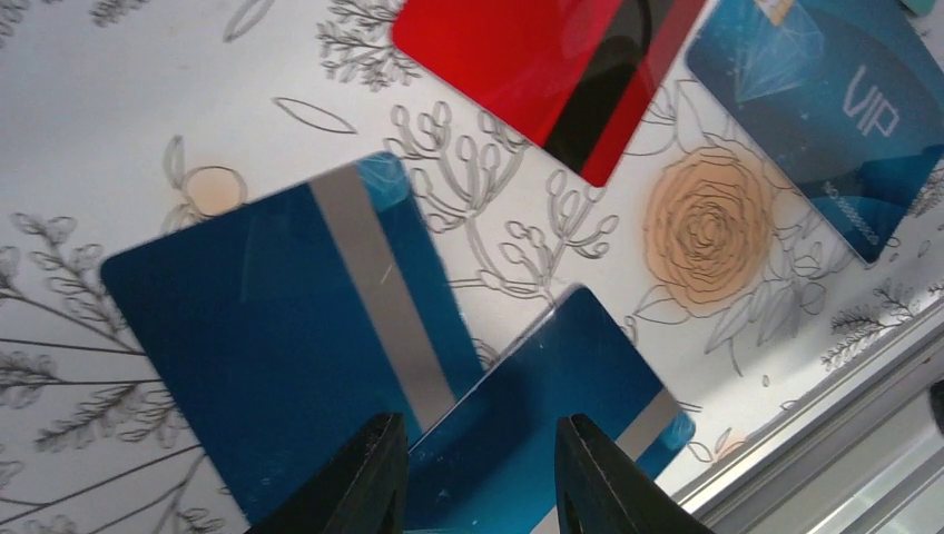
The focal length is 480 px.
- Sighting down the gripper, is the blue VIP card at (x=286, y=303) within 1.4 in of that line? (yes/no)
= no
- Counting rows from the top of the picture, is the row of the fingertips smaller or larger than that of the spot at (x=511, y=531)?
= smaller
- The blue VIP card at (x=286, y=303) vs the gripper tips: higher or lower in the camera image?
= higher
